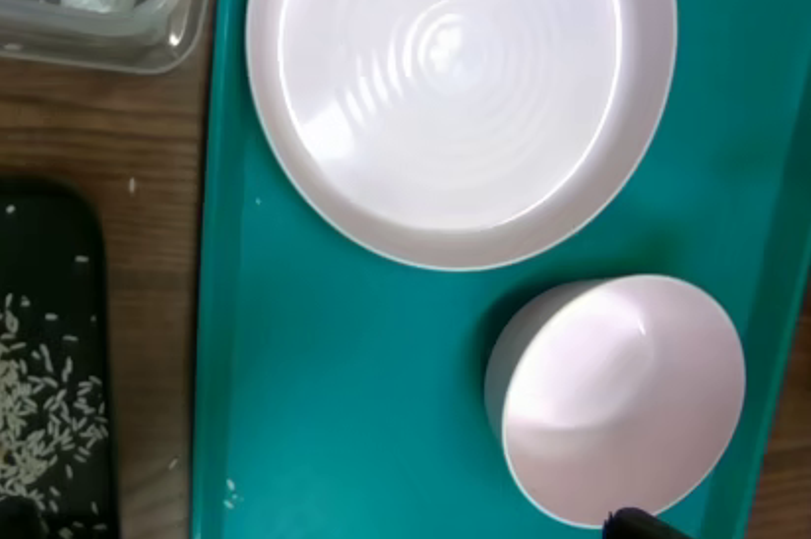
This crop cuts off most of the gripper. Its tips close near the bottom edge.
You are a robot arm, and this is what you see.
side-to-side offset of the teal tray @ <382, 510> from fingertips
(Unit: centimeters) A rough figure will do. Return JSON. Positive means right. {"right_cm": 3}
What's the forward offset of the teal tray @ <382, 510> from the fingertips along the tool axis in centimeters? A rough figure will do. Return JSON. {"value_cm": 18}
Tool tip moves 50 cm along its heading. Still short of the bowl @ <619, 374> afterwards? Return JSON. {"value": false}
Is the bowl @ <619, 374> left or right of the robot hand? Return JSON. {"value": "right"}
